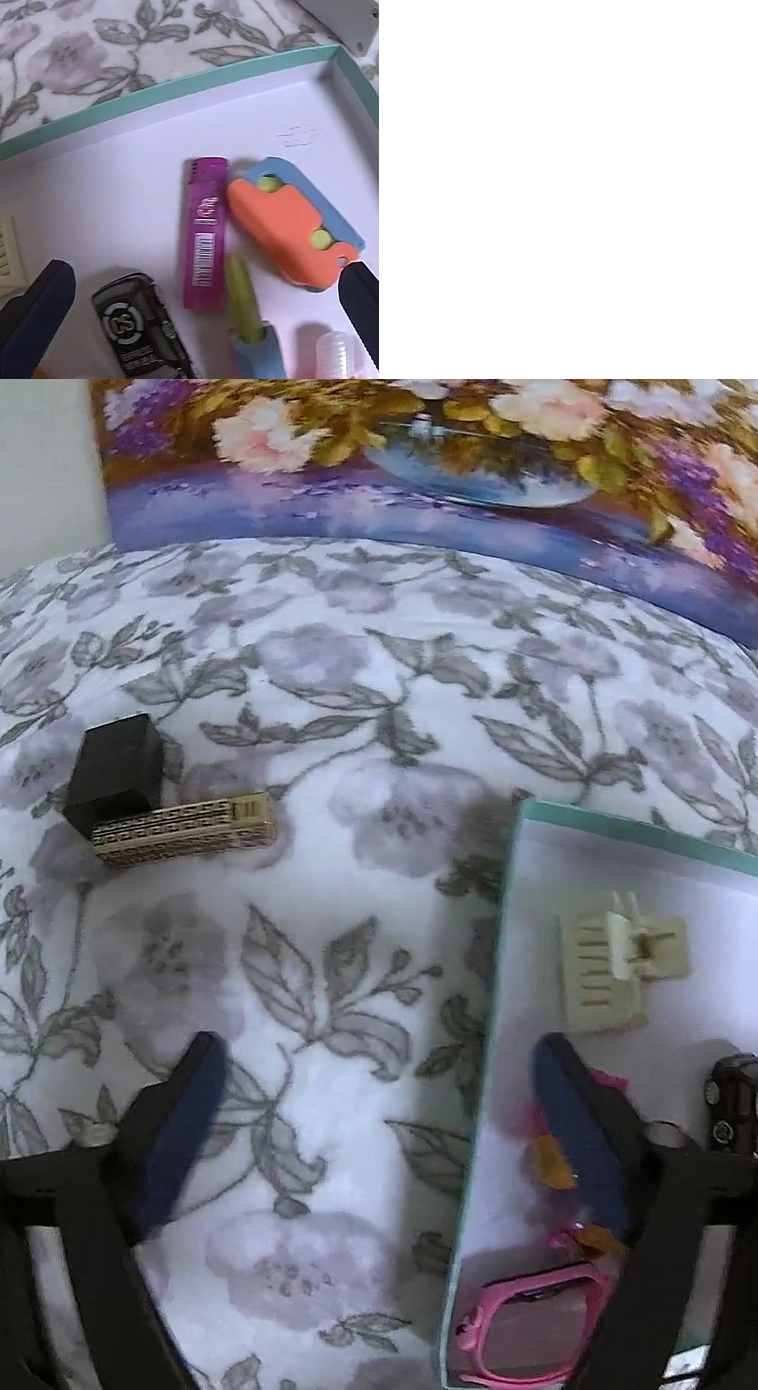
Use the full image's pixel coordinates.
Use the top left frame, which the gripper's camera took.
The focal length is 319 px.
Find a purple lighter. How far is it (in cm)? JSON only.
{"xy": [206, 235], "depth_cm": 15.0}
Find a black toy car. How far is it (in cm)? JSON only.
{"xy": [146, 338], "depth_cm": 11.7}
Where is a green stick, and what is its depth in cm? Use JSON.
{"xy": [245, 304], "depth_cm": 11.7}
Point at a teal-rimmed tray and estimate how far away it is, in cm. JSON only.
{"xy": [146, 95], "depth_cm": 16.8}
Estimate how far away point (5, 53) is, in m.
0.23
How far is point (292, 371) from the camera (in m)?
0.13
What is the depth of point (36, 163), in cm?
18.2
